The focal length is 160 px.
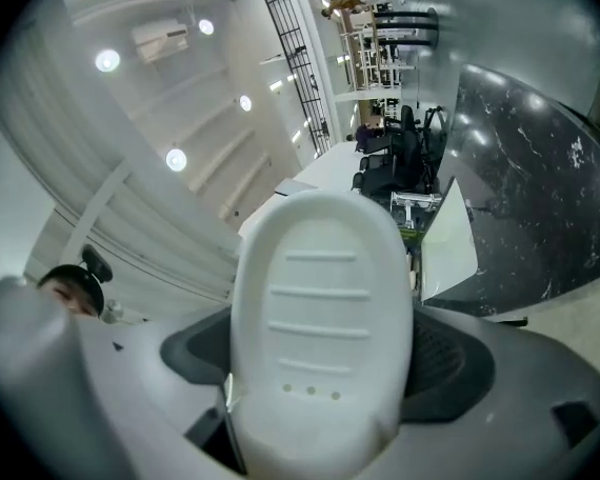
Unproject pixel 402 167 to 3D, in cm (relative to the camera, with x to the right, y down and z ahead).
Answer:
(115.8, -81.0, 147.6)

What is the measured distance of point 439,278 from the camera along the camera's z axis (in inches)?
16.55

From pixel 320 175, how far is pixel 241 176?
13.238ft

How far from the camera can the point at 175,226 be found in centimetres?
155.2

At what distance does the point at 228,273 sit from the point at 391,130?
309.0 centimetres

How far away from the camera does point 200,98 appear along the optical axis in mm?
3531

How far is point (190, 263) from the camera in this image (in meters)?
1.78

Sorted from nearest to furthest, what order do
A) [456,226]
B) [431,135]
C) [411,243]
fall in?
[456,226] < [411,243] < [431,135]

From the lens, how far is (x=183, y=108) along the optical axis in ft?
10.79

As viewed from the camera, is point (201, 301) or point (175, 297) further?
point (201, 301)

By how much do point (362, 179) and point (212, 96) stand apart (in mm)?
5807

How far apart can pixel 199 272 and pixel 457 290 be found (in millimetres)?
2379

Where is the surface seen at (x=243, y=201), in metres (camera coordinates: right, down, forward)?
(-2.427, -1.617, 6.532)

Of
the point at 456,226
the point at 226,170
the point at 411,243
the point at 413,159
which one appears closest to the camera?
the point at 456,226

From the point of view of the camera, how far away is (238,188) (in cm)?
617.0

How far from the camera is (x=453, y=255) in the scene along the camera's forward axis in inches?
13.61

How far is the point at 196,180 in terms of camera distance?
458.3 cm

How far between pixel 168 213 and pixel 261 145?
6023mm

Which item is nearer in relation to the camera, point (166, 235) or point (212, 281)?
point (166, 235)

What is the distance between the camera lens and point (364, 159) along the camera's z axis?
2670mm

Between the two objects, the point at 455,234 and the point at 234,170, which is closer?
the point at 455,234

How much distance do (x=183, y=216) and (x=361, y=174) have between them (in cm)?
227.3

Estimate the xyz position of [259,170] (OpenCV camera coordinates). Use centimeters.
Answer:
(-184.2, -308.4, 660.4)
